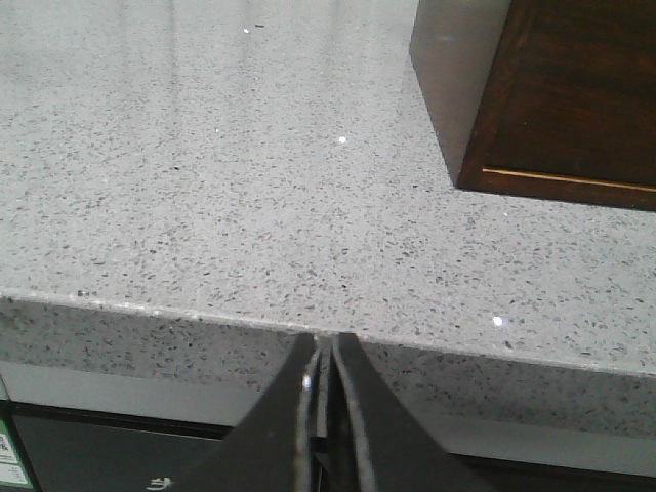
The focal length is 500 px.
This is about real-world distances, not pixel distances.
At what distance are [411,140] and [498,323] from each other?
0.529ft

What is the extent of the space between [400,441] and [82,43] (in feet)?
1.488

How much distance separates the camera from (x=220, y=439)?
25.3cm

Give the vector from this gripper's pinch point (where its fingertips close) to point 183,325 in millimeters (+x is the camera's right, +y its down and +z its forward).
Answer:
(-55, 6, 79)

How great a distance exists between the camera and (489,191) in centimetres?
28.1

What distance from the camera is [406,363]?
0.197 metres

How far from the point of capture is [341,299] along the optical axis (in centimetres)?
20.5

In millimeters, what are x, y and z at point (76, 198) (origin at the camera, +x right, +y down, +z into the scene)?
(-122, -13, 246)

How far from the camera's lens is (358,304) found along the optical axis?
0.204 m

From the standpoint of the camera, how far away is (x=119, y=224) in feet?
0.761

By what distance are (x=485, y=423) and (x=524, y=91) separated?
155 mm

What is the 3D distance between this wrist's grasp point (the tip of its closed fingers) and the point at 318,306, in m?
0.084

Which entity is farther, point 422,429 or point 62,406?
point 62,406

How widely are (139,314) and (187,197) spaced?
77mm

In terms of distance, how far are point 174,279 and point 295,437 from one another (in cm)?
14.6

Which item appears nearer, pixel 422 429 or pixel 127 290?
pixel 422 429

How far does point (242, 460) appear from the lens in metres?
0.066

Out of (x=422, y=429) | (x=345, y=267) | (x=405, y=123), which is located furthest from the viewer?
(x=405, y=123)

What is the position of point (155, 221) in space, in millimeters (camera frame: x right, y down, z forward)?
(-81, -2, 237)

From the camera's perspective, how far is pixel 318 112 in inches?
14.05

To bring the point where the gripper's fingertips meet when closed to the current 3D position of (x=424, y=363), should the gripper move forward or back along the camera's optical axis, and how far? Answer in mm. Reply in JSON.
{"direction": "forward", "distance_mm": 79}

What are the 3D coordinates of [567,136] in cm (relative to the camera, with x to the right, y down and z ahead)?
(12.2, -4.5, 26.1)

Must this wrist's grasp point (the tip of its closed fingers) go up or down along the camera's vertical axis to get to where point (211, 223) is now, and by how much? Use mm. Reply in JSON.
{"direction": "up", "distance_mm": 34}

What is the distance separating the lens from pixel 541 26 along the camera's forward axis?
23.0 cm

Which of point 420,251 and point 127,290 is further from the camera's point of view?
point 420,251

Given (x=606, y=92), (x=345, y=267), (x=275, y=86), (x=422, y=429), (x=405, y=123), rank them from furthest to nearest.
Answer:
(x=275, y=86) → (x=405, y=123) → (x=606, y=92) → (x=345, y=267) → (x=422, y=429)

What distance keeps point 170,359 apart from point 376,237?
4.16 inches
